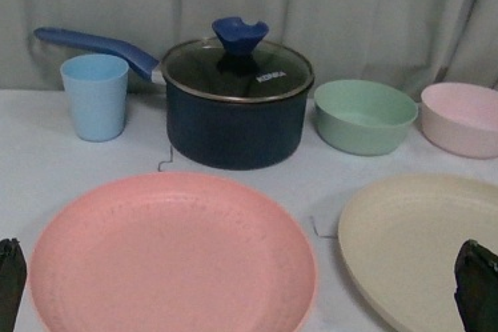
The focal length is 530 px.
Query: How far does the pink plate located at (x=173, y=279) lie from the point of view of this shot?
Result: ~44.2cm
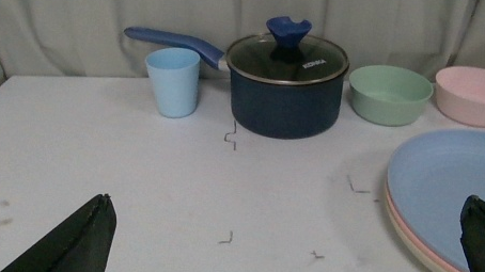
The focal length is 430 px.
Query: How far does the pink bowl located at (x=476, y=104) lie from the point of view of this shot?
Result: ~58.5cm
